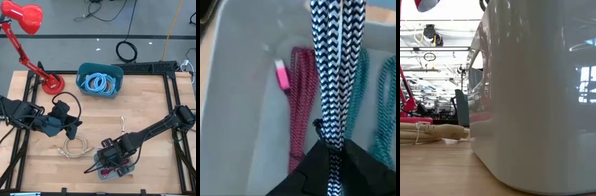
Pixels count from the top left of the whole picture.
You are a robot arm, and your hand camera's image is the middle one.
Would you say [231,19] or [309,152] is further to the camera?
[231,19]

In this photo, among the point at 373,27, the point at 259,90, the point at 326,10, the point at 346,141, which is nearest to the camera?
the point at 326,10

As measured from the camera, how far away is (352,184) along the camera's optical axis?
77mm

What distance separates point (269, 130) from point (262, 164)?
0.100 ft

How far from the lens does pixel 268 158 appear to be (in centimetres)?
19.8

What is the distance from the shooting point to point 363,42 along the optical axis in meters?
0.185

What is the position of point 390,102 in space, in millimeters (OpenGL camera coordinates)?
(75, -3, -180)

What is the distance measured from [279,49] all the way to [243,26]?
0.043 m

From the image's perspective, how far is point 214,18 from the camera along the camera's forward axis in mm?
212

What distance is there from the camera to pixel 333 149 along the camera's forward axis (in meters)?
0.094

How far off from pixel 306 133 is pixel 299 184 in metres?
0.127

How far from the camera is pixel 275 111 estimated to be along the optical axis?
0.650 ft

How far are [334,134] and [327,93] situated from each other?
1.7 centimetres

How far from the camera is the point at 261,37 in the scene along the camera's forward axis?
0.191 metres

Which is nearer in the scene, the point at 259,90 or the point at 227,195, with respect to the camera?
the point at 227,195

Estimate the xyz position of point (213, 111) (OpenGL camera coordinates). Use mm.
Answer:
(-57, -9, -157)

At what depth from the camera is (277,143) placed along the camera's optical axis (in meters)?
0.197
